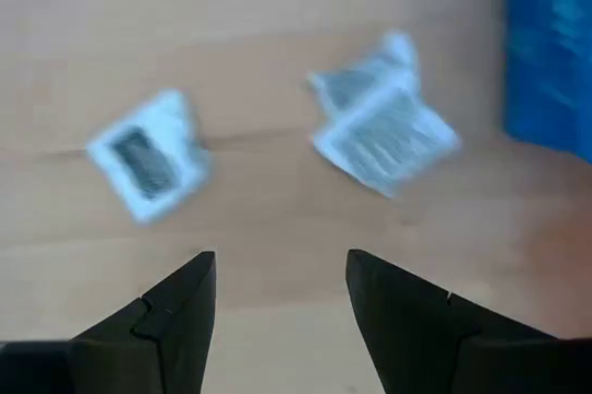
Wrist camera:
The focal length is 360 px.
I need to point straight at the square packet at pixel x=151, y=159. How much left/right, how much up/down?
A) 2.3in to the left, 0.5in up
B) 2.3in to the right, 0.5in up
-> A
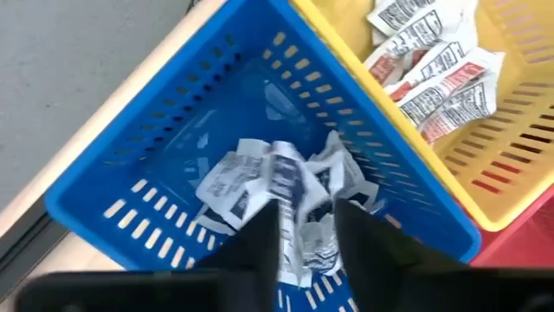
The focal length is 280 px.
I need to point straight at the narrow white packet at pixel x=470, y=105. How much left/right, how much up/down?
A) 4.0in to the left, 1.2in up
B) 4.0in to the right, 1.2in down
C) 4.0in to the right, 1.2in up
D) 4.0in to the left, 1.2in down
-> C
